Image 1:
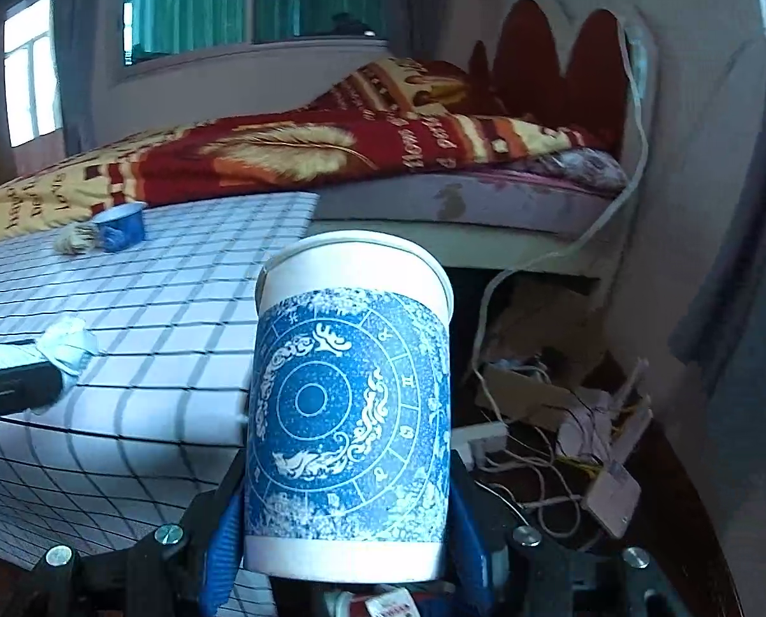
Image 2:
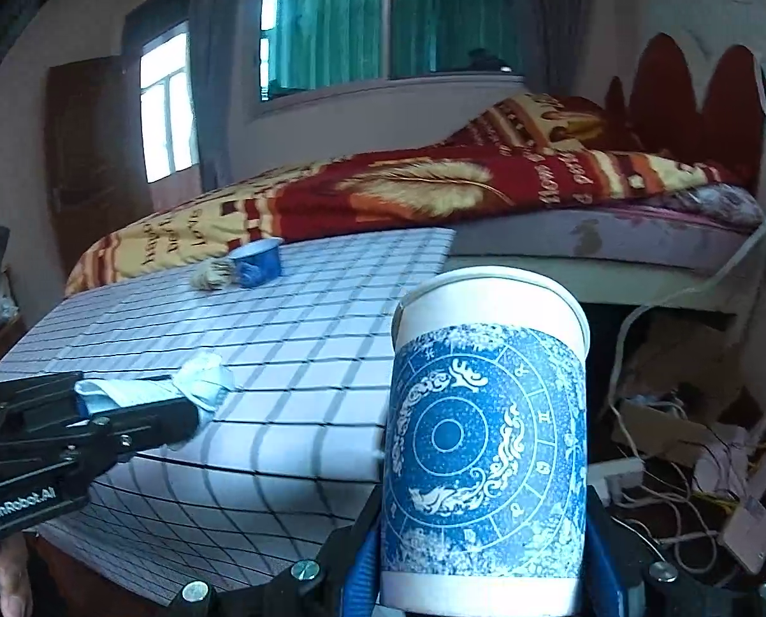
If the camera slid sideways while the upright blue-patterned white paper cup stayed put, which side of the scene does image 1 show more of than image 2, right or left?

right

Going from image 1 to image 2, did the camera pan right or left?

left

